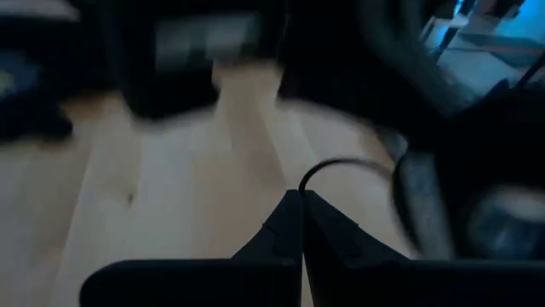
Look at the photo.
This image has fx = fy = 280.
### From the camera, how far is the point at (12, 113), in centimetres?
Approx. 24.7 cm

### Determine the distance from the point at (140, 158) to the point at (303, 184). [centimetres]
Approx. 15.6 cm

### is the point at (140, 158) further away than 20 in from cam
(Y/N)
N

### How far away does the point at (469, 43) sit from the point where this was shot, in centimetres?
Approx. 316.1 cm

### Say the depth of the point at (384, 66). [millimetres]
Approx. 103 mm

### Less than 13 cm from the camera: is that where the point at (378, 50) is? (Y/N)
Y

